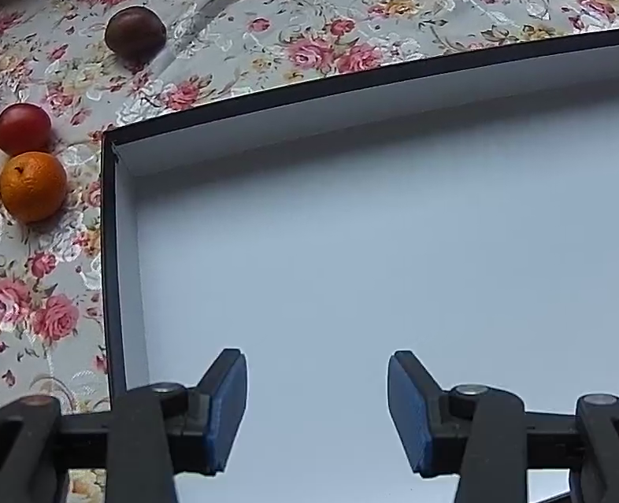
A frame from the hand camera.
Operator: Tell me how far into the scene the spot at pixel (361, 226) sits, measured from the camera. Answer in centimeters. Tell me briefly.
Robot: The spot at pixel (361, 226) sits about 28.8 centimeters away.
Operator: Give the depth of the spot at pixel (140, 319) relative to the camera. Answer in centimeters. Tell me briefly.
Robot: Approximately 27.4 centimeters.
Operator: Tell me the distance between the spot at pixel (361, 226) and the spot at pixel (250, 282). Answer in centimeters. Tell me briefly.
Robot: Best guess: 6.0 centimeters.
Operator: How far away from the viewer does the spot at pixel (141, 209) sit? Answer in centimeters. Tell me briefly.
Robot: Its depth is about 30.5 centimeters.
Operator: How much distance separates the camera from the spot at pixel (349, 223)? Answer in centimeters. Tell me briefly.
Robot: I'd estimate 28.9 centimeters.
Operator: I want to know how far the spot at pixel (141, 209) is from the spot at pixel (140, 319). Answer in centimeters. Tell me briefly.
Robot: Looks like 6.4 centimeters.
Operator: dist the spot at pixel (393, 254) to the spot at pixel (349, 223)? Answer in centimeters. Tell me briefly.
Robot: I get 2.7 centimeters.
